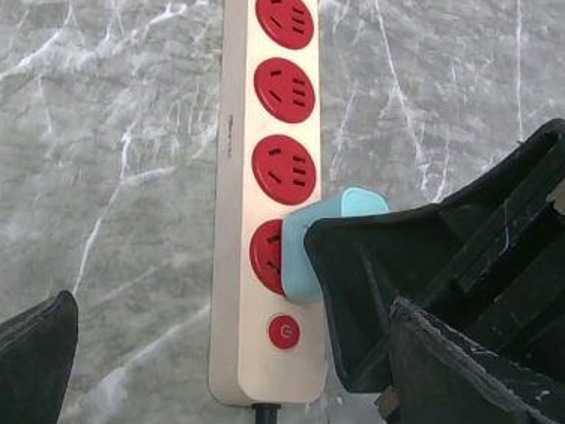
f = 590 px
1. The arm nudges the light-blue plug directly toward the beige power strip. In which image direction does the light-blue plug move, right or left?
left
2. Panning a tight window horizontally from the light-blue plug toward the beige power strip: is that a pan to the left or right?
left
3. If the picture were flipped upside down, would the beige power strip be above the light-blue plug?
yes
